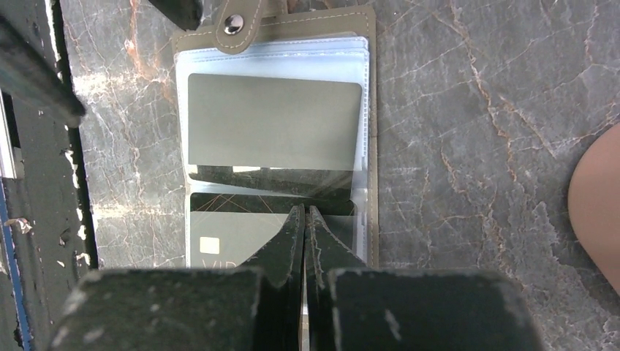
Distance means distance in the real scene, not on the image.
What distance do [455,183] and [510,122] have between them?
3.5 centimetres

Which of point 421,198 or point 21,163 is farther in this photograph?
point 21,163

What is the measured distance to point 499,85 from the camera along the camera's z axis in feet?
0.45

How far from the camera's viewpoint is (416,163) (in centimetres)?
15.0

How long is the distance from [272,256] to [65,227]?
186 millimetres

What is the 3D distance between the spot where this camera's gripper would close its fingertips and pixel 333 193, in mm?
16

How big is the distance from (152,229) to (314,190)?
10.4 cm

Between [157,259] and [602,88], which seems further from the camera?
[157,259]

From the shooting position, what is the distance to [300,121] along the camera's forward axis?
15.1 cm

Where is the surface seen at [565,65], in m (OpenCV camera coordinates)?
(0.108, -0.047, 0.132)

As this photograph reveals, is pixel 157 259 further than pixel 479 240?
Yes

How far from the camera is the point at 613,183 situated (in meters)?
0.11

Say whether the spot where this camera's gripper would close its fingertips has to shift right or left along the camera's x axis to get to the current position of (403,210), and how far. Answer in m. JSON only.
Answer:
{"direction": "right", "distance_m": 0.048}

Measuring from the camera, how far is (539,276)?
145 mm

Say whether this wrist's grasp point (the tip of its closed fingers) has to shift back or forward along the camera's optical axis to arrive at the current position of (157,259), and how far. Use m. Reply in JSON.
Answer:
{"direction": "forward", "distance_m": 0.039}

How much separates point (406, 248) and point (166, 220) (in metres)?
0.14

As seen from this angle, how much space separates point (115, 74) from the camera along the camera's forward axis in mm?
179

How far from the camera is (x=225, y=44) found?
137 mm

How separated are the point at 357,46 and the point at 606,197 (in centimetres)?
11.3

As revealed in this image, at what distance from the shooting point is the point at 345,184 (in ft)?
0.50

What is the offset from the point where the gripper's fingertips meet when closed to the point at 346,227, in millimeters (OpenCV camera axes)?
(20, 8, 2)

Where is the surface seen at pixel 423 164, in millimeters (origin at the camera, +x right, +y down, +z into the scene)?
(55, -6, 149)

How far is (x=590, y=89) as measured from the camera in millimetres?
131

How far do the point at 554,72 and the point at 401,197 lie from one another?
8.3 cm

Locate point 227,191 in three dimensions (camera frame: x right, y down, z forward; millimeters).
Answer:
(-41, 7, 162)
